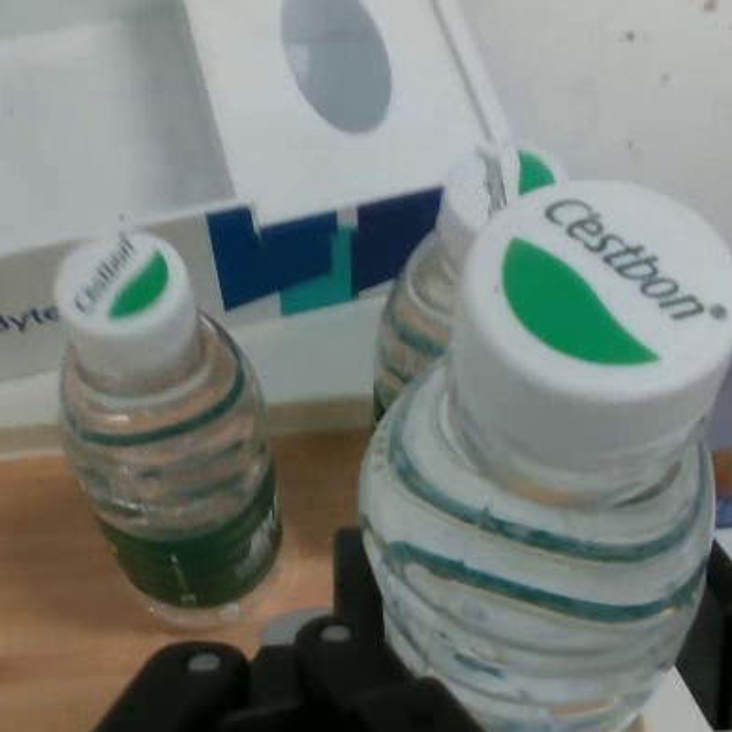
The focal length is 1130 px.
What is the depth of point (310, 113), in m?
0.47
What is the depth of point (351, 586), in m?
0.17
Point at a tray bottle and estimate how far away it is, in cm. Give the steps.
Location: (164, 440)
Opposite edges: (62, 438), (265, 410)
Size in the image = √((265 - 62)² + (438 - 410)²) = 205 px
Physical size ≈ 5.9 cm
Distance = focal length · physical size / size in the image = 1130 · 5.9 / 205 = 32.5 cm
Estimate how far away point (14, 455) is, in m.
0.48
